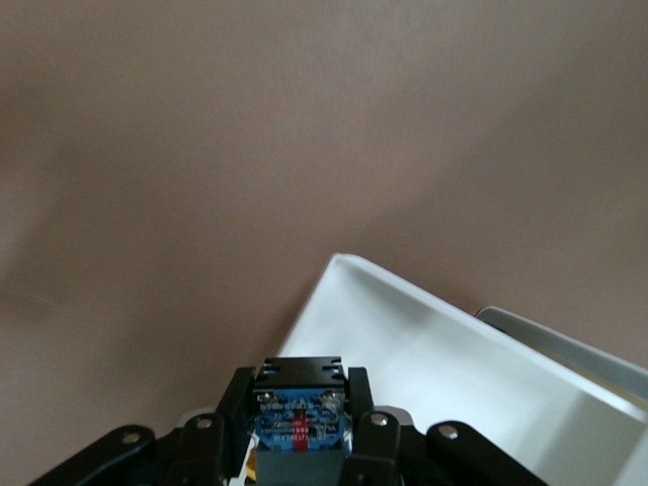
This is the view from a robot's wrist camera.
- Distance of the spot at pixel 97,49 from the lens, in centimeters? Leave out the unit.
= 25.6
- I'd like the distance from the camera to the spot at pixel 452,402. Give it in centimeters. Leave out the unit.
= 25.4
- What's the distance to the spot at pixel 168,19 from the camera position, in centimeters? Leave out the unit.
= 25.9
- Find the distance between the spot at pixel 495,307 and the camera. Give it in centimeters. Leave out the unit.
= 30.4
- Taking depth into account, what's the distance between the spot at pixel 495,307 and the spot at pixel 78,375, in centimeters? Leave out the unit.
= 31.2
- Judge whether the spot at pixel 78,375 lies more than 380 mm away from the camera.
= no
